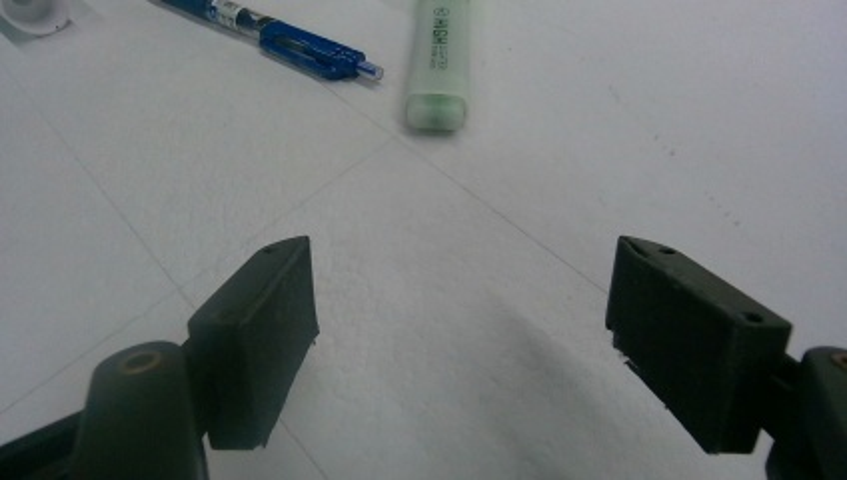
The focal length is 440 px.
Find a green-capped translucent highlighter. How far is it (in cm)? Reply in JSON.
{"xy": [440, 85], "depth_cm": 16.5}
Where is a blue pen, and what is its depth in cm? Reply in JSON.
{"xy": [328, 59], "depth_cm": 18.5}
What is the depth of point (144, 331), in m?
0.128
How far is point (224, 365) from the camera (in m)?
0.066
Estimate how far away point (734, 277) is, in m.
0.140
